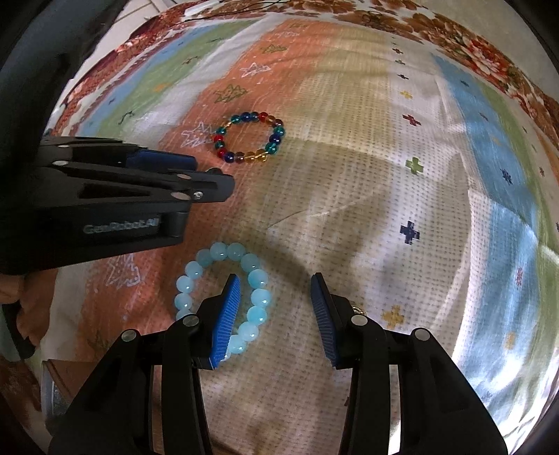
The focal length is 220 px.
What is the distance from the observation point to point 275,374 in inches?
4.11

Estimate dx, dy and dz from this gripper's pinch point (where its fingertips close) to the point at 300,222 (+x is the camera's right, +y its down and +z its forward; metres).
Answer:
(0.013, -0.041, 0.008)

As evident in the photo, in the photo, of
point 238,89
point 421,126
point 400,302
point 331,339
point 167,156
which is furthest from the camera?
point 238,89

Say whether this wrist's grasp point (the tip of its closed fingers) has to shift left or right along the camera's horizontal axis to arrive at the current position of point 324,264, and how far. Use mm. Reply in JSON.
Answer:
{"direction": "right", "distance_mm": 26}

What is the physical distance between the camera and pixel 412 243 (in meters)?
0.12

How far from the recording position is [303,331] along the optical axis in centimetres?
11.3

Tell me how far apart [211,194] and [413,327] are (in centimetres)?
14.5

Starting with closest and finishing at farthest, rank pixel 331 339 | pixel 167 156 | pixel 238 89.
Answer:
pixel 331 339, pixel 167 156, pixel 238 89

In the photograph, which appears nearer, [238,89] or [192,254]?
[192,254]

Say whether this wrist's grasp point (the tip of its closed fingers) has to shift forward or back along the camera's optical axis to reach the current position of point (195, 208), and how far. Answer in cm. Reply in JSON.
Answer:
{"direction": "forward", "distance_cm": 2.3}

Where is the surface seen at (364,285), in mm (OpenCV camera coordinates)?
(51, 34, 118)

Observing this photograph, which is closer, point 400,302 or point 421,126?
point 400,302

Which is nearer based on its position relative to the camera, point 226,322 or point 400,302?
point 226,322

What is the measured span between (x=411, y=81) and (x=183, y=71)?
33.3 centimetres

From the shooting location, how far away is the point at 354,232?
13.0 centimetres

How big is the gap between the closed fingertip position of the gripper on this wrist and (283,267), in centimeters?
1.4

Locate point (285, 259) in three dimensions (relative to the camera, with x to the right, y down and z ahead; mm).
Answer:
(4, 19, 130)

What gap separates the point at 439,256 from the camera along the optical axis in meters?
0.12

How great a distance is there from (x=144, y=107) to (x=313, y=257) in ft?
0.93

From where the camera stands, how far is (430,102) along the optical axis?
0.572ft

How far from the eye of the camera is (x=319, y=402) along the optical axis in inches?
3.73

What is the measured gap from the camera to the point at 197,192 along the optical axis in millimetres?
103

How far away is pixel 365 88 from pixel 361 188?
0.14m

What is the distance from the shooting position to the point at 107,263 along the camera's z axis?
5.36 inches

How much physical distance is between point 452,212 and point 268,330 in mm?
156

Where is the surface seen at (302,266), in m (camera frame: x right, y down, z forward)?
(0.014, 0.022, 0.127)

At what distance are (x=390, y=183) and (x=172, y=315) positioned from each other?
17.7 centimetres
